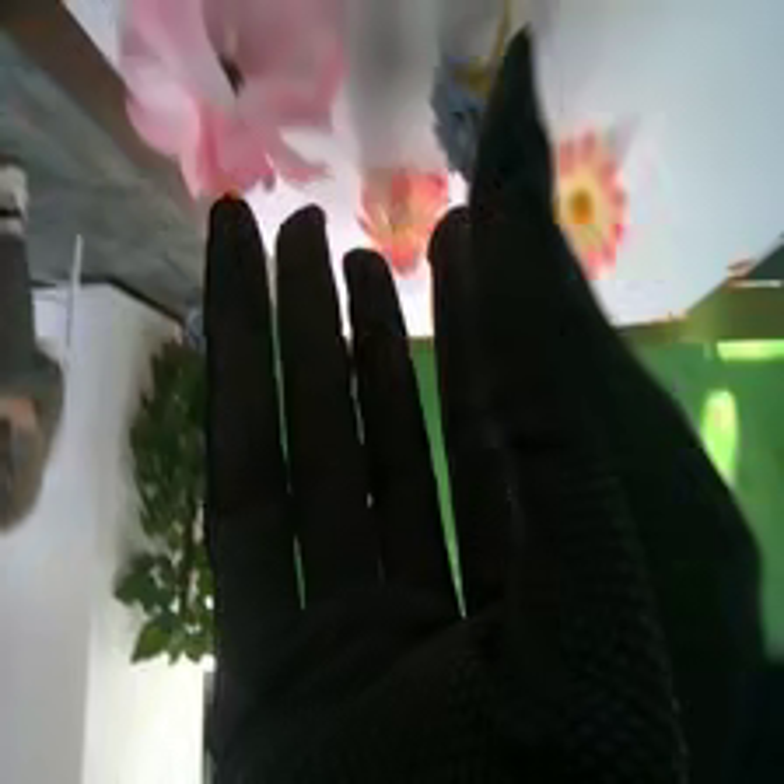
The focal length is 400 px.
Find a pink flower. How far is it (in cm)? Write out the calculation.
Pixel: (215, 85)
Edges: (131, 98), (330, 98)
Span in pixels = 330 − 131 = 199 px
Real span ≈ 6.2 cm
Distance from the camera = focal length × real span ÷ span in pixels = 400 × 6.2 ÷ 199 = 12.5 cm
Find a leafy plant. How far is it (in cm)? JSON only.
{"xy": [169, 582], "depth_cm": 255.2}
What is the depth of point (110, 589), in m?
2.378
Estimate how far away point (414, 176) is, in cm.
18.0
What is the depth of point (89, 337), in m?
2.399
